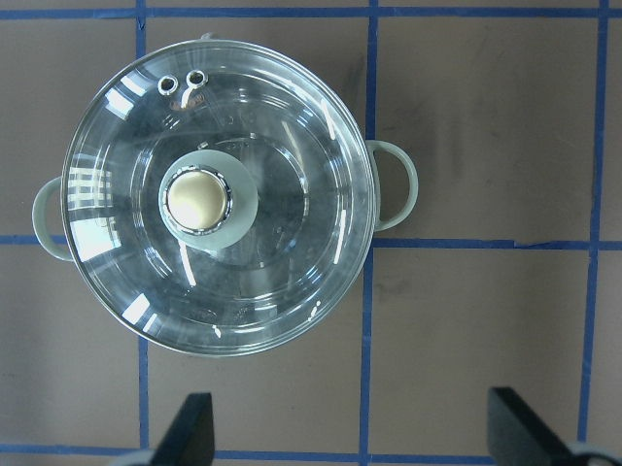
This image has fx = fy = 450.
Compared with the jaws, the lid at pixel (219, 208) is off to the left.
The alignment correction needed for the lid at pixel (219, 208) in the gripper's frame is 72 millimetres to the left and 63 millimetres up.
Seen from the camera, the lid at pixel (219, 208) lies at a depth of 283 millimetres.
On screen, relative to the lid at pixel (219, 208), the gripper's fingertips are lower.
